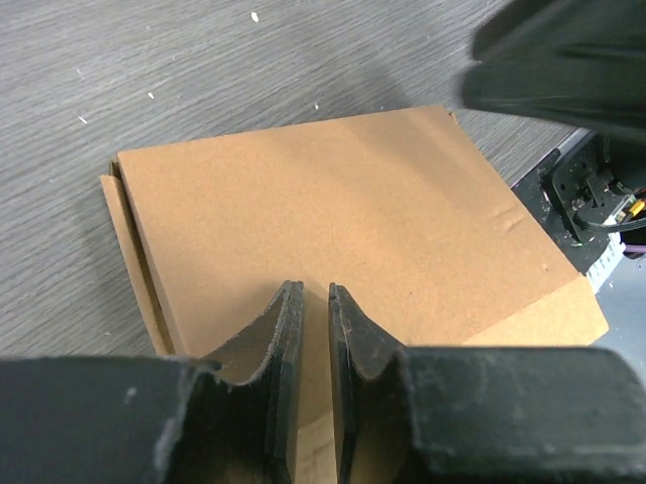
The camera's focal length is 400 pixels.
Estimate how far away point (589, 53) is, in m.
0.13
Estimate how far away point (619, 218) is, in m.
0.38
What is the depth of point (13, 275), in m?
0.17
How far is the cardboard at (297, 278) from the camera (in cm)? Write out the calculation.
True span ~ 20.0 cm
Edges: (162, 352), (495, 172)
Apparent span = sqrt((495 - 162)**2 + (352 - 172)**2) = 379 px
Depth = focal length * true span / apparent span = 400 * 20.0 / 379 = 21.1 cm
